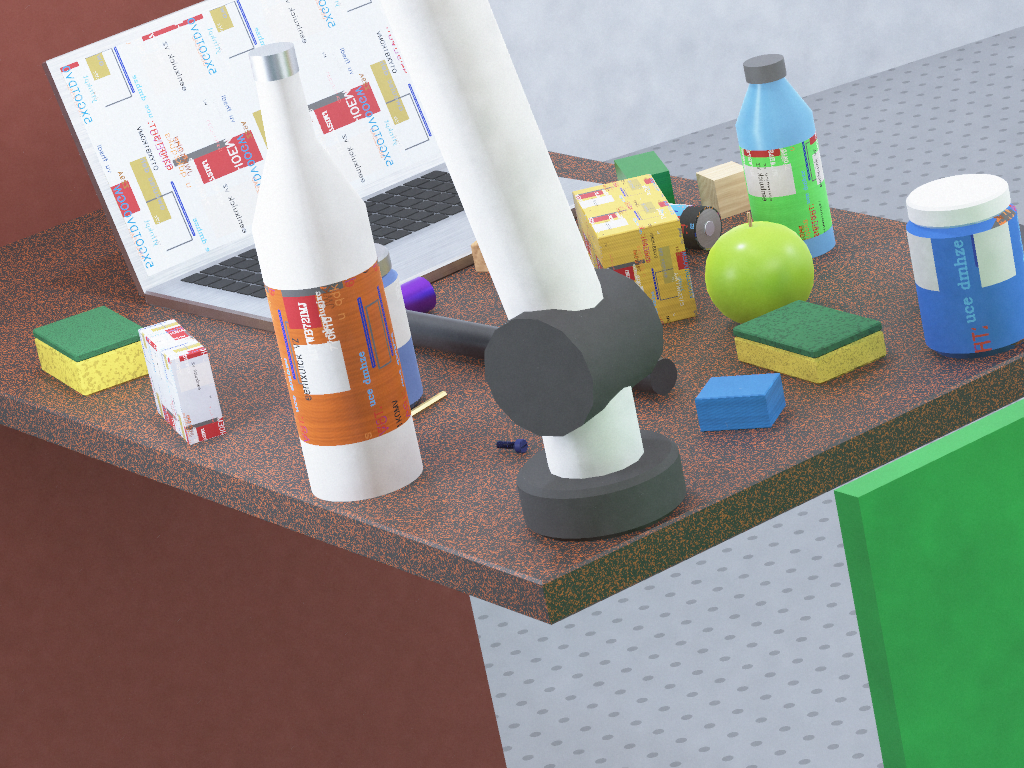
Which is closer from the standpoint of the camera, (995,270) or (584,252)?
(584,252)

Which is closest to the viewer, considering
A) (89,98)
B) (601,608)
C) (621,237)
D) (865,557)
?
(865,557)

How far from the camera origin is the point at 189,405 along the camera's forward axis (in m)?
2.718

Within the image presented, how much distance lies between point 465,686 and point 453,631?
0.188 feet

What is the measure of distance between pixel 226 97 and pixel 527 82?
9.366ft

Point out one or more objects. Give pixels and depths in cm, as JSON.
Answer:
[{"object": "box", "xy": [182, 381], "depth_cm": 271.2}, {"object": "bolt", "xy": [515, 445], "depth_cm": 258.0}]

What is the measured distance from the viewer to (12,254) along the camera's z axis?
128.34 inches

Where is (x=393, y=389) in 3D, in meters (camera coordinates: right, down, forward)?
(-0.078, 0.004, 2.553)

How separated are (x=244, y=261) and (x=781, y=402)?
64.8 centimetres

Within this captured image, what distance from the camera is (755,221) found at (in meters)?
2.851

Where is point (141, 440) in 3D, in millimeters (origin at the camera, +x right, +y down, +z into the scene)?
(-263, 40, 2757)

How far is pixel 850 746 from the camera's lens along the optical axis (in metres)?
3.941

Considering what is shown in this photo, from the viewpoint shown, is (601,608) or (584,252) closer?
(584,252)

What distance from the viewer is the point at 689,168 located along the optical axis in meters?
5.913

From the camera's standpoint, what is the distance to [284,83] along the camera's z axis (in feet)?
8.169

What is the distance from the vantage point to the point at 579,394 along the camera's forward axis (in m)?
2.379

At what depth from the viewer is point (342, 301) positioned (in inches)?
99.07

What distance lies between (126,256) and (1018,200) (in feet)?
8.601
